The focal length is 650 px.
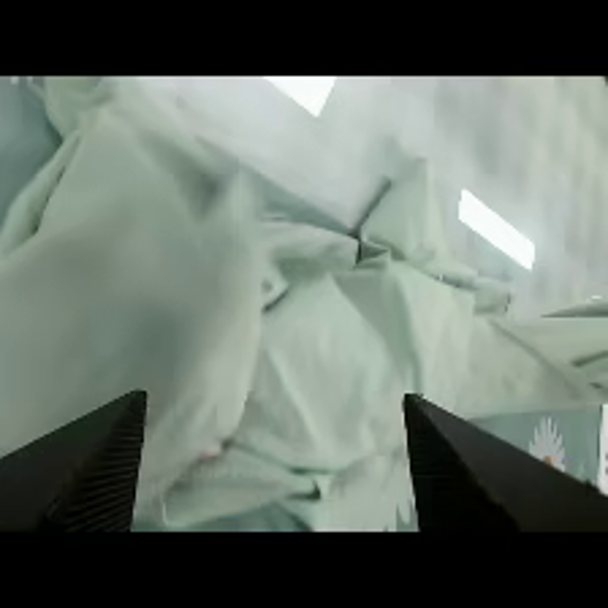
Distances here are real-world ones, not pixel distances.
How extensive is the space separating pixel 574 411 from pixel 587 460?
0.249 feet

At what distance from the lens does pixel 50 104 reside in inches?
10.46

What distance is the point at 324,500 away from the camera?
404mm

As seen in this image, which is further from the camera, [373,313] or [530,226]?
[530,226]

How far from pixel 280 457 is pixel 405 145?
24.6 centimetres

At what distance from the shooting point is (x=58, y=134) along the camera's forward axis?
0.883 ft

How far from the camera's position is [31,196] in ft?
0.855

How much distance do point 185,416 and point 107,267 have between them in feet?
0.270

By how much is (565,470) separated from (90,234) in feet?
2.083

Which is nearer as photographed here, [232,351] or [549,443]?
[232,351]

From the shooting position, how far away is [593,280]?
80.3 centimetres

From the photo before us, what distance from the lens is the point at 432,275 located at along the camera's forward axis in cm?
50.6

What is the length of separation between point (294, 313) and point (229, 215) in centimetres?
7.5

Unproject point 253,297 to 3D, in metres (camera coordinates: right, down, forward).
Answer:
(-0.016, -0.009, 0.352)

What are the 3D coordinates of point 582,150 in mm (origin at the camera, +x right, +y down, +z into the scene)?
(355, -195, 774)

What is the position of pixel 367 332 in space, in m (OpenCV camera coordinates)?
(0.057, 0.012, 0.440)

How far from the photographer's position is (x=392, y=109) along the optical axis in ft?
1.507

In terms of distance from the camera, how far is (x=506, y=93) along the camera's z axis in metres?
0.603

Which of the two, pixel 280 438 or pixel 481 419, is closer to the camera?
pixel 280 438

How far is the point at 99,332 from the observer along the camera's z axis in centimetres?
28.3

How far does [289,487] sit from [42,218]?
208 millimetres
